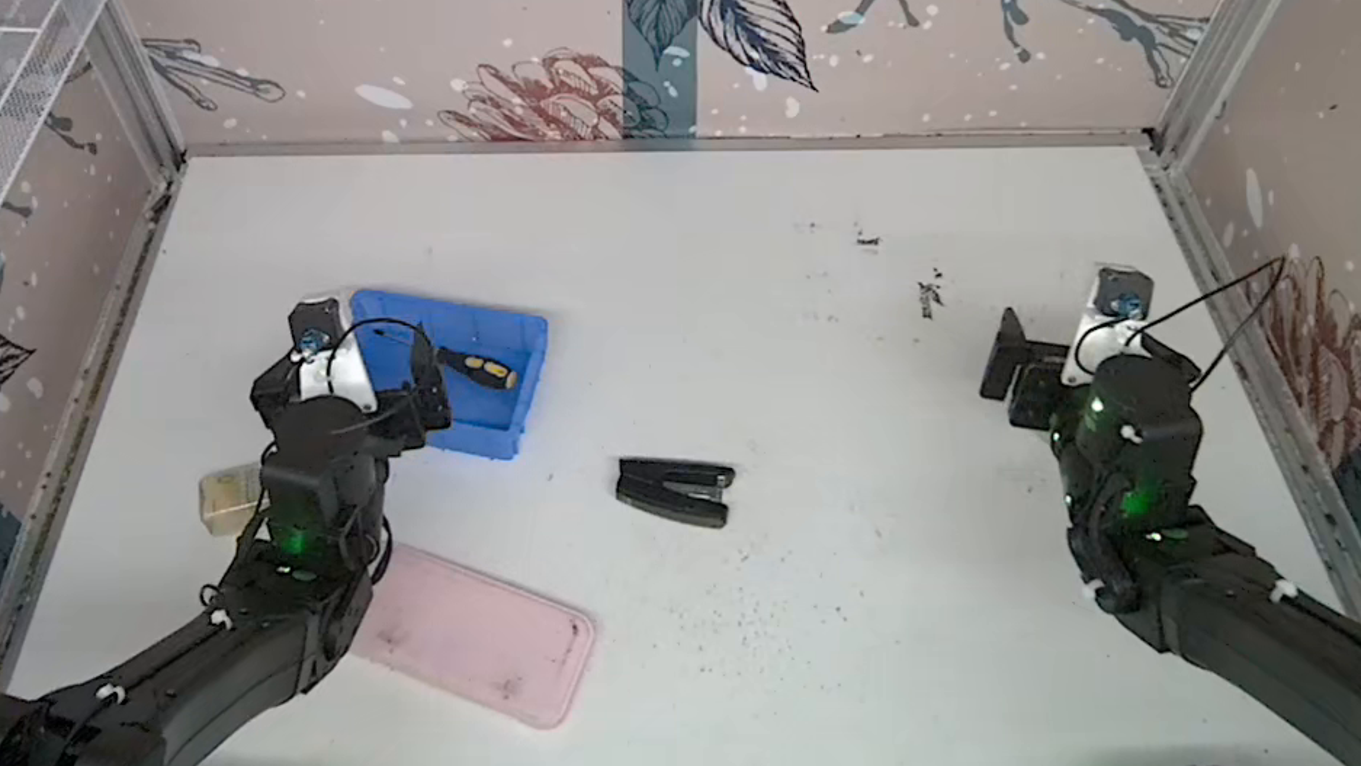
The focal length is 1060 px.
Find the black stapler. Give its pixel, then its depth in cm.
(693, 494), 93.3 cm
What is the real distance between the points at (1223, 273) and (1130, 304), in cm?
55.3
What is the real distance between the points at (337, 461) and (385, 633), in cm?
26.7
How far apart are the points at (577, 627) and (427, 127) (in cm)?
63.4
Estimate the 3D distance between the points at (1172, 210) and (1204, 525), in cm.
61.7
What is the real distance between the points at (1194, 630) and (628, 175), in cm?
78.1
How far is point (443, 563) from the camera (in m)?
0.895
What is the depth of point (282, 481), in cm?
64.2
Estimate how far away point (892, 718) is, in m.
0.830
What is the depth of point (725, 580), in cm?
90.3
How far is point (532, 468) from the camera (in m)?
0.977
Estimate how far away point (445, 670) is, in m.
0.833
